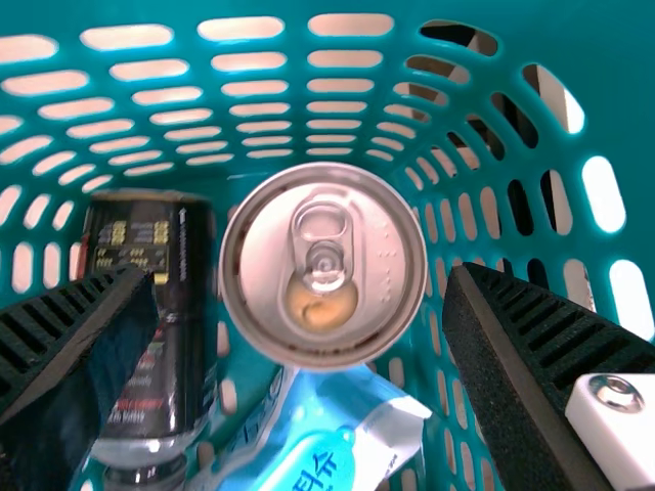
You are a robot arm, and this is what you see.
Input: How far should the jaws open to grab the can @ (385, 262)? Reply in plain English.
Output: The can @ (385, 262) is roughly 5.6cm across.
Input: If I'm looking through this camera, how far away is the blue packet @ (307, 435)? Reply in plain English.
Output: The image puts the blue packet @ (307, 435) at a depth of 20.0cm.
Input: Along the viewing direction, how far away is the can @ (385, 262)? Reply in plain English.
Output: The depth of the can @ (385, 262) is 10.9cm.
